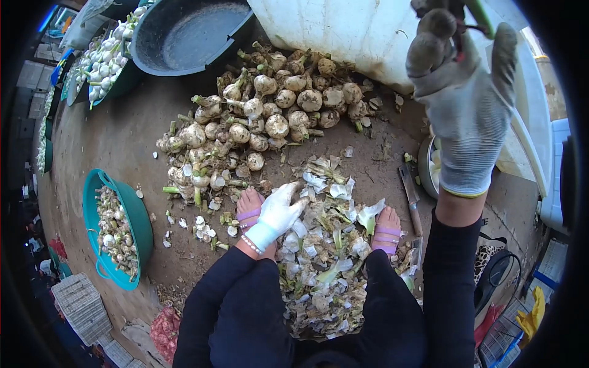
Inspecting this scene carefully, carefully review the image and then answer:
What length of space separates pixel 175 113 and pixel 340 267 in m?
0.82

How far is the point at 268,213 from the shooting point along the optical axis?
366mm

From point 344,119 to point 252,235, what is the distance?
0.40 m

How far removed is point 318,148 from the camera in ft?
1.72

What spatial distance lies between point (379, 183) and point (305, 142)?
251mm

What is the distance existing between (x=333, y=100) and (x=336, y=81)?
77 millimetres

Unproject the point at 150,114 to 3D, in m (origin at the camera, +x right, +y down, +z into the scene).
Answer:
(-0.574, -0.291, 0.607)

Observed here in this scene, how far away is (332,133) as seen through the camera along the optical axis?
0.52 meters

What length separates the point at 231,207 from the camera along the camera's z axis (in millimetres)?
587

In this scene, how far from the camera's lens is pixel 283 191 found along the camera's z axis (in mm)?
379

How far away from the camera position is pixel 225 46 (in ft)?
1.26

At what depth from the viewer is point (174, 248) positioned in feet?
2.13

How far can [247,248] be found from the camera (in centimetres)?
33.1

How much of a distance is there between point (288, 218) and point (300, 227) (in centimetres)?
16.4

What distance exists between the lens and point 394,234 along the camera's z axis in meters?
0.48

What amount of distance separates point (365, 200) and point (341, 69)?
38.2 cm

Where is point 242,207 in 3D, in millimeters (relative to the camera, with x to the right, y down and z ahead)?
(-124, 67, 519)

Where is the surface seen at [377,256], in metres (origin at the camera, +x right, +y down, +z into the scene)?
(0.230, 0.185, 0.414)
